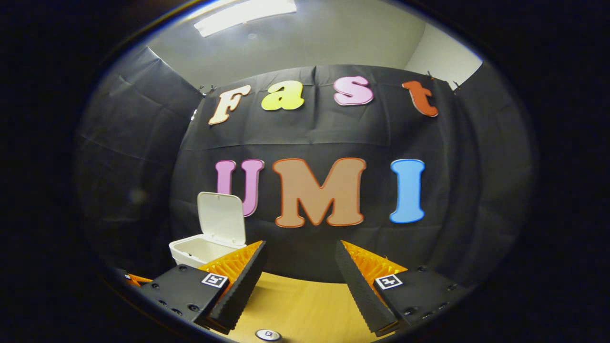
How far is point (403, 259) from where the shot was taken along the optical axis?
48.3 centimetres

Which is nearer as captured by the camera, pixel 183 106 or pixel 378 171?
pixel 378 171

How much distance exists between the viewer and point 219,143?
78.9 centimetres

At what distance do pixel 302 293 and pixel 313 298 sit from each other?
0.191 feet

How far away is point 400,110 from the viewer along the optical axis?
52.8cm

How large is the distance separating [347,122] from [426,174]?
1.370 ft

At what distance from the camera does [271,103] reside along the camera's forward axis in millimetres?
726

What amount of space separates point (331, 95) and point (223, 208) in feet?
2.374

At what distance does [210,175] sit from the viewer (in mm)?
781

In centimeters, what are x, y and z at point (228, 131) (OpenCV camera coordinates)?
(-41.6, -35.6, 78.5)

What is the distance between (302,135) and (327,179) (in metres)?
0.242

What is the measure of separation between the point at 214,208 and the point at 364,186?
52.9 cm

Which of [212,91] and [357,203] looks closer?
[357,203]

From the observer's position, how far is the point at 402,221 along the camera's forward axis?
502 mm

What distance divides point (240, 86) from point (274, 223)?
1030 mm

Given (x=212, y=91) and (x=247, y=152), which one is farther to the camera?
(x=212, y=91)

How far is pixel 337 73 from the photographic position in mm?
645

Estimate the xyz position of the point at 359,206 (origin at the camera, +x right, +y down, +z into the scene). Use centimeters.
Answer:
(21.6, 8.4, 55.0)

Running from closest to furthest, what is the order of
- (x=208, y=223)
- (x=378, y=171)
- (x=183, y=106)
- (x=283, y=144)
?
1. (x=208, y=223)
2. (x=378, y=171)
3. (x=283, y=144)
4. (x=183, y=106)

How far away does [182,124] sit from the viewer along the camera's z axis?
32.10 inches

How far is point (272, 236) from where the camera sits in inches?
24.52

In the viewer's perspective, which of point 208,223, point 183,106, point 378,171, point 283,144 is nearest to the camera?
point 208,223

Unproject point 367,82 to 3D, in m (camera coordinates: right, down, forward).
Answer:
(0.342, -0.603, 0.581)
